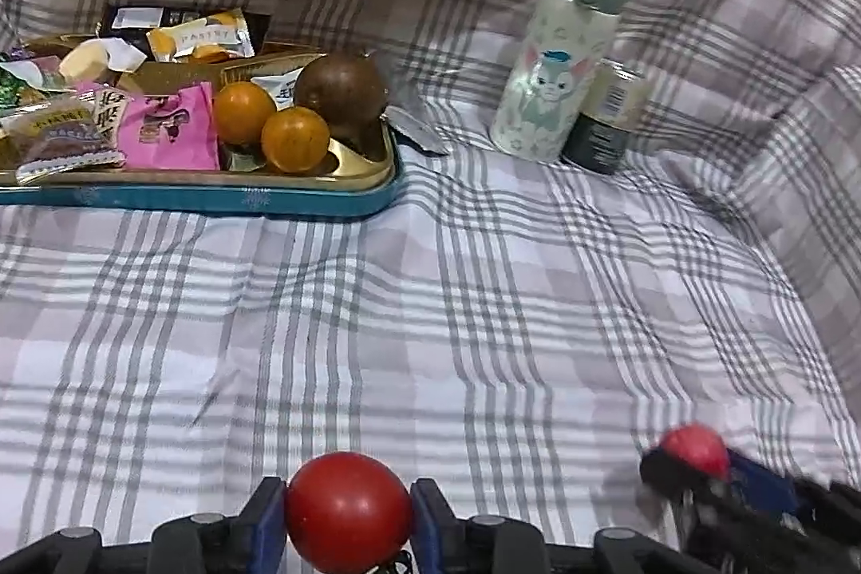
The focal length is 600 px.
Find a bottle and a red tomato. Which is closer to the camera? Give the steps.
Bottle: at (556, 65), depth ~ 39.2 cm
Red tomato: at (349, 512), depth ~ 13.4 cm
Depths: 13.4 < 39.2
Closer: red tomato
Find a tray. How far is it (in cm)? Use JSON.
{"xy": [165, 193], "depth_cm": 32.1}
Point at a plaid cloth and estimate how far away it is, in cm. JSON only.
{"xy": [349, 313], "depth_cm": 30.7}
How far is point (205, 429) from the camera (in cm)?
25.2
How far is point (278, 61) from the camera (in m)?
0.401
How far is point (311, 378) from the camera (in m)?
0.278
